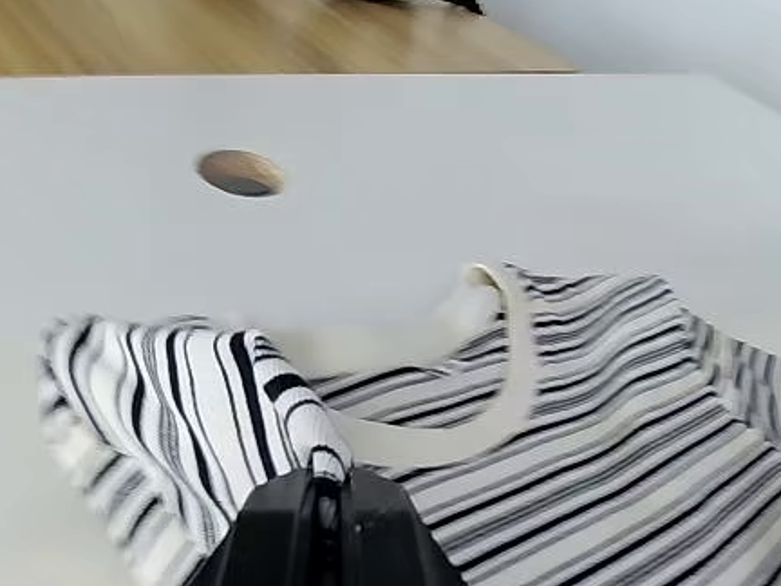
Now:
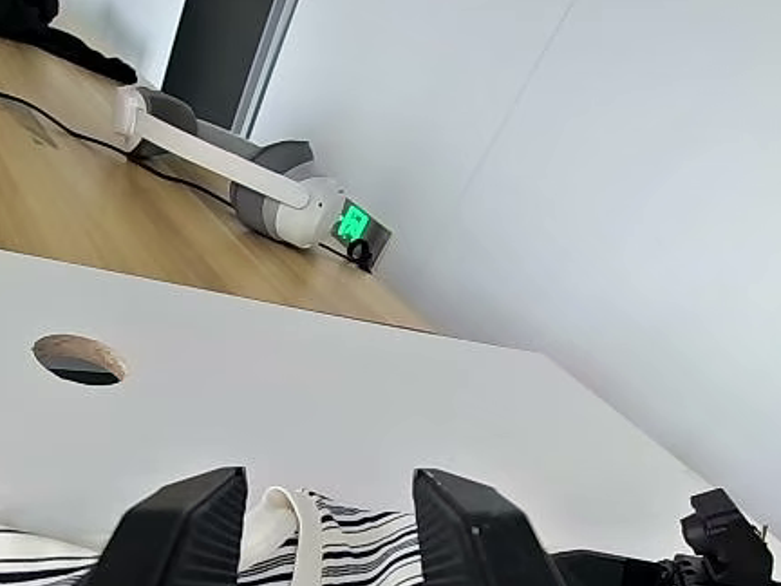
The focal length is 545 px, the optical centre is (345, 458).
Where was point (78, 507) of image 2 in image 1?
[299, 311]
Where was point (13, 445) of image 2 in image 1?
[224, 264]
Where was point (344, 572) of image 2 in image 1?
[558, 340]
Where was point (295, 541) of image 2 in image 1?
[504, 315]
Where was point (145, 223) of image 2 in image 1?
[234, 12]
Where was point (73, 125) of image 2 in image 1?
out of view
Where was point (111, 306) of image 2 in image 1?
[244, 111]
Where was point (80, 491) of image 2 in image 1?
[294, 296]
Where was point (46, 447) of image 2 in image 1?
[250, 262]
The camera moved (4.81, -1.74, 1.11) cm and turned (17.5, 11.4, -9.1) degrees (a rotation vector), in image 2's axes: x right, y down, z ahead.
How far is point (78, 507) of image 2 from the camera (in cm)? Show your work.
Match in image 1: (299, 311)
Lens distortion: small
Corrected for the turn = (299, 311) rotated by (-17.5, -11.4, 9.1) degrees = (201, 465)
Parallax in x = 201 - 78 = 123 px
Pixels from centre = 201 - 345 = -144 px
Depth = (focal length × move right - pixels from centre × move ahead) / parallax = (545 × 4.81 - (-144) × 1.11) / 123 = (2621.45 - (-159.84)) / 123 = 2781.29 / 123 = 22.6 cm
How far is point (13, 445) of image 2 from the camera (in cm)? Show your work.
Match in image 1: (224, 264)
Lens distortion: small
Corrected for the turn = (224, 264) rotated by (-17.5, -11.4, 9.1) degrees = (135, 407)
Parallax in x = 135 - 13 = 122 px
Pixels from centre = 135 - 345 = -210 px
Depth = (focal length × move right - pixels from centre × move ahead) / parallax = (545 × 4.81 - (-210) × 1.11) / 122 = (2621.45 - (-233.1)) / 122 = 2854.55 / 122 = 23.4 cm
